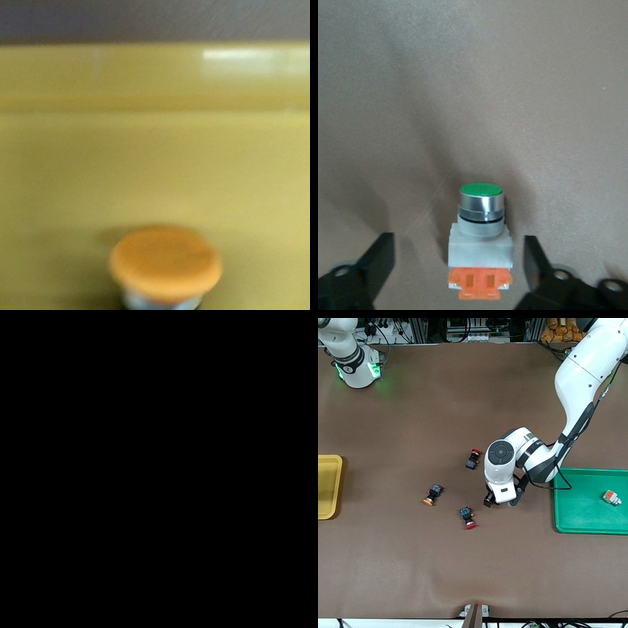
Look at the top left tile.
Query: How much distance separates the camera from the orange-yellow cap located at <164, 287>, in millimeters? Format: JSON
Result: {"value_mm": 147}
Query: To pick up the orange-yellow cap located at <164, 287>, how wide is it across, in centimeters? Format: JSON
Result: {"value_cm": 4.0}
